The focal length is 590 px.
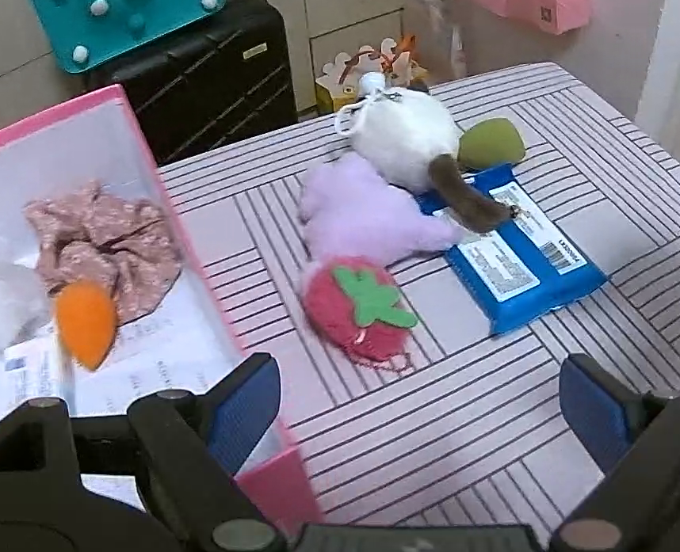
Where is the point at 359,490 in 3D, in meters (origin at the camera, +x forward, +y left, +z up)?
(0.298, -0.008, -0.113)

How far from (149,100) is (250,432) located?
0.887 metres

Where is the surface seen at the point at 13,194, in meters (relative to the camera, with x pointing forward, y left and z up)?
(0.372, 0.234, 0.052)

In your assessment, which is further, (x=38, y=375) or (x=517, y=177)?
(x=517, y=177)

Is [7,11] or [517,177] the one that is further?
[7,11]

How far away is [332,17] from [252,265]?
1.027m

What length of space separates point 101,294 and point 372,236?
176mm

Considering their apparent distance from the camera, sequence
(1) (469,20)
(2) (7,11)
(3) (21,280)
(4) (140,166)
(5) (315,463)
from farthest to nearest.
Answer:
(1) (469,20), (2) (7,11), (4) (140,166), (3) (21,280), (5) (315,463)

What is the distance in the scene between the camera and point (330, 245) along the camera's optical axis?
369mm

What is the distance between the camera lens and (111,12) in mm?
806

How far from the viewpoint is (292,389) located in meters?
0.341

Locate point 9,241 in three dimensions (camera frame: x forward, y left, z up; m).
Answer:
(0.394, 0.249, 0.020)

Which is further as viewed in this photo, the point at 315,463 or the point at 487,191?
the point at 487,191

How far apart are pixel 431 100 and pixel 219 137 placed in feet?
2.270

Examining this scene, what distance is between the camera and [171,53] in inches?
34.73

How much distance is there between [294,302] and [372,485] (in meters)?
0.133

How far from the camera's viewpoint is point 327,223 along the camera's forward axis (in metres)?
0.377

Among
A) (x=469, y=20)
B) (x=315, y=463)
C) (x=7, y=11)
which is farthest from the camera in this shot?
(x=469, y=20)

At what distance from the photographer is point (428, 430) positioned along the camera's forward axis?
31.7 cm

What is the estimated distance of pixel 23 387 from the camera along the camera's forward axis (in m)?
0.318

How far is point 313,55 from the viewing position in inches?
51.20

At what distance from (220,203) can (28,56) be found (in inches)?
30.79

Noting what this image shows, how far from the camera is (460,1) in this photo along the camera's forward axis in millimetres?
1212
